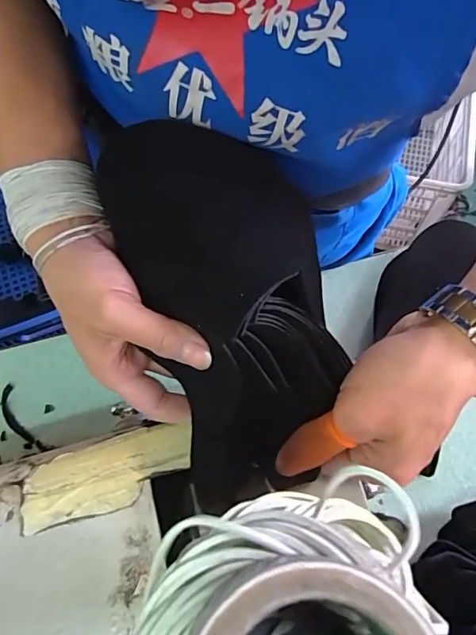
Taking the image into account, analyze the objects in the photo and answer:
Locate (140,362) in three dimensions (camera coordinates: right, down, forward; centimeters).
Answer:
(-6.1, 2.8, 29.5)

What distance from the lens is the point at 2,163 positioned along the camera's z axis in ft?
0.949

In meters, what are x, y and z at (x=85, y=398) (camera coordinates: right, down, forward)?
(-0.144, 0.077, 0.446)

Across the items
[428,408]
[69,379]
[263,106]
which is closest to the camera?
[428,408]

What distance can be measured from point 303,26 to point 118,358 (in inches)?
7.90

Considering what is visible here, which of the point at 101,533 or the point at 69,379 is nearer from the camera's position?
the point at 101,533

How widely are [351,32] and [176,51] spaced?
0.095 meters

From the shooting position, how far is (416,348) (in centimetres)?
23.0

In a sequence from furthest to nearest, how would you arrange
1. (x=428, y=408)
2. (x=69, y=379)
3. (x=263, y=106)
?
(x=69, y=379), (x=263, y=106), (x=428, y=408)

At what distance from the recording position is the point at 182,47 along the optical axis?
0.833 ft

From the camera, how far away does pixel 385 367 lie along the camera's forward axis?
0.233 metres

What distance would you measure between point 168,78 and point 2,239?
3.969 ft

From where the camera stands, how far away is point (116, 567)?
26.8cm

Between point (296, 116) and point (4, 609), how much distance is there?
31.4 centimetres

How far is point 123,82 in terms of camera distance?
0.924ft

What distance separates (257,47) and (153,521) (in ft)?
0.873

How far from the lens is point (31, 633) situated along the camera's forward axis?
10.04 inches

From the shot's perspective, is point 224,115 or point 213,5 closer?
point 213,5

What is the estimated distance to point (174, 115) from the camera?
0.281 meters

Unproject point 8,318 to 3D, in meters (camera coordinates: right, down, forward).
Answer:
(-0.587, 0.003, 1.204)

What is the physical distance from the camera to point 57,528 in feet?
0.900

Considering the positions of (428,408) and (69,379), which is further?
(69,379)

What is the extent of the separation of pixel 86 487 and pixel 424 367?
0.204 m
